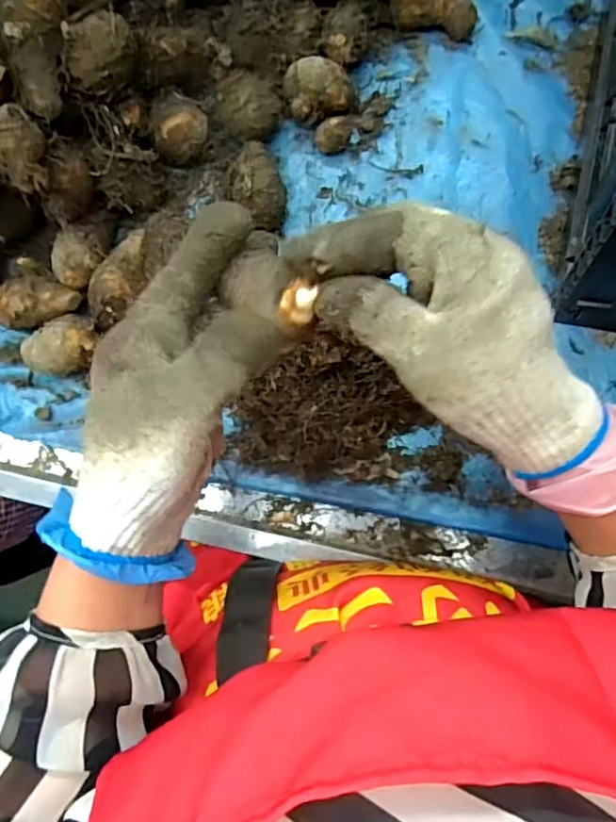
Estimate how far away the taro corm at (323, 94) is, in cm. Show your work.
Opposite edges: (282, 90), (355, 90)
Actual span ≈ 5.6 cm
Apparent span = 355 − 282 = 73 px
Focal length ≈ 590 px
Distance = focal length × actual span ÷ apparent span = 590 × 5.6 ÷ 73 = 45.3 cm
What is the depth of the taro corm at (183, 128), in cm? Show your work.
Opposite edges: (179, 100), (179, 165)
Actual span ≈ 5.0 cm
Apparent span = 165 − 100 = 65 px
Distance = focal length × actual span ÷ apparent span = 590 × 5.0 ÷ 65 = 45.4 cm
